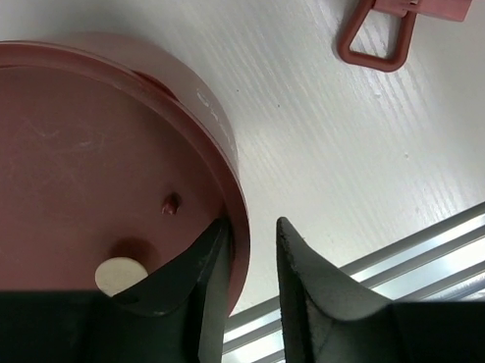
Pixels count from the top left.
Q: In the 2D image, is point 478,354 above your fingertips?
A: No.
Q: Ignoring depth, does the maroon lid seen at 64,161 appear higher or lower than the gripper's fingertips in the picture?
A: Higher.
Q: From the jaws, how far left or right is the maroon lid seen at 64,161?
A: 6.6 cm left.
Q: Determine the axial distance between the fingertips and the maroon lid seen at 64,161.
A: About 1.0 cm.
